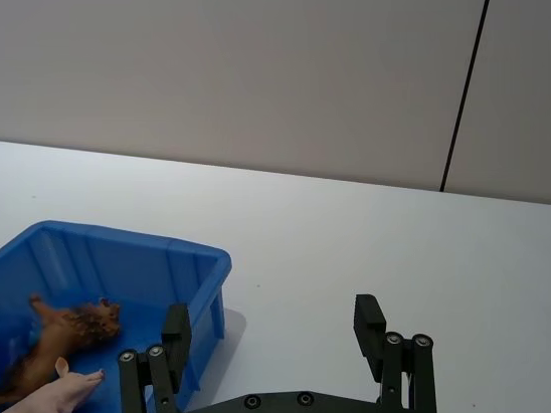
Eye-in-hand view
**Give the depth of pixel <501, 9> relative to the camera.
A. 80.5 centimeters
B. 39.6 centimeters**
B

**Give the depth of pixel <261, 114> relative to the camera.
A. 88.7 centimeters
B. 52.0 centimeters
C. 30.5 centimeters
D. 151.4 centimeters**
B

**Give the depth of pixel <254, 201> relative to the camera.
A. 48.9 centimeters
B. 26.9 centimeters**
A

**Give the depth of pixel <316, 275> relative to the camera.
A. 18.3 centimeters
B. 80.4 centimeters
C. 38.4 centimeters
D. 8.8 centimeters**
C

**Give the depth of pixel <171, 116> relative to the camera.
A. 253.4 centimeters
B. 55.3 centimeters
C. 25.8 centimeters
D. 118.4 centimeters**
B

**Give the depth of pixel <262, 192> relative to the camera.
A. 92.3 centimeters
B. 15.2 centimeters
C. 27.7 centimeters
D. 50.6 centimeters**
D

